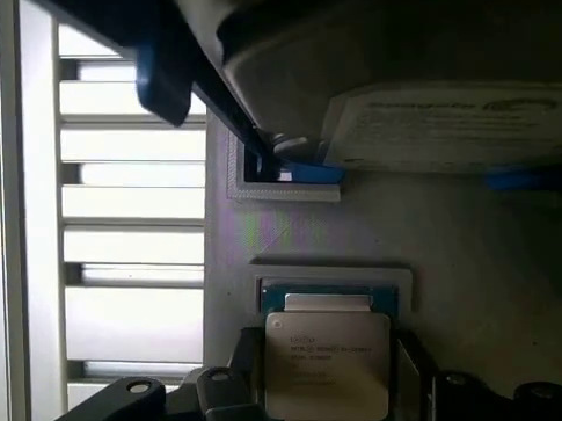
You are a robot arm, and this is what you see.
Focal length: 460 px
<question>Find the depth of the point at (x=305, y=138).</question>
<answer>Roughly 0.087m from the viewpoint.</answer>
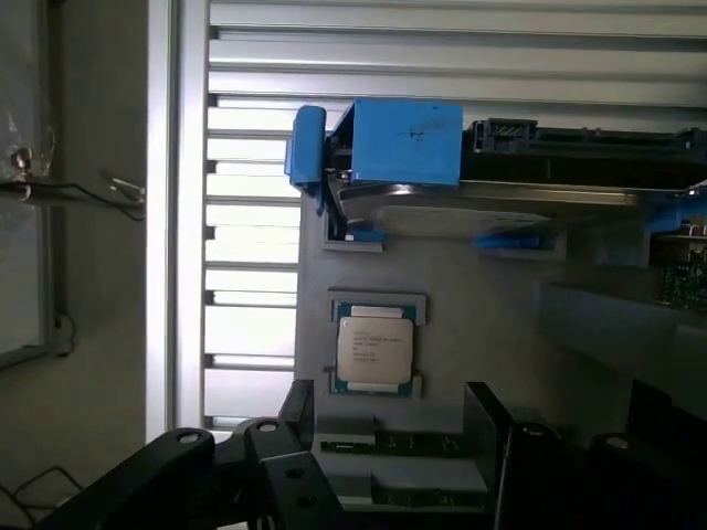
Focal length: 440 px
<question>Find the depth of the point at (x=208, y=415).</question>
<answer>Roughly 0.273m from the viewpoint.</answer>
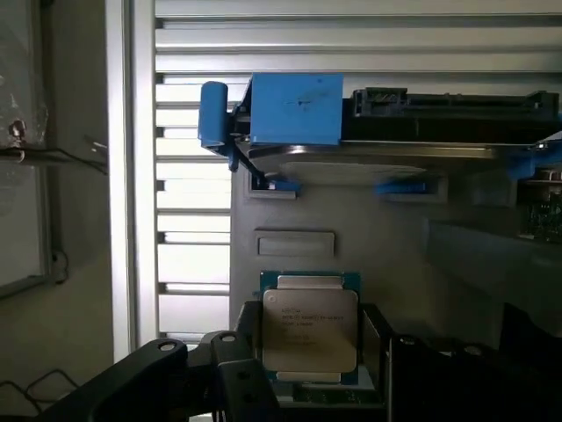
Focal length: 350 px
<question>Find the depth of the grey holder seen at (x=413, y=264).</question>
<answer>Roughly 0.252m from the viewpoint.</answer>
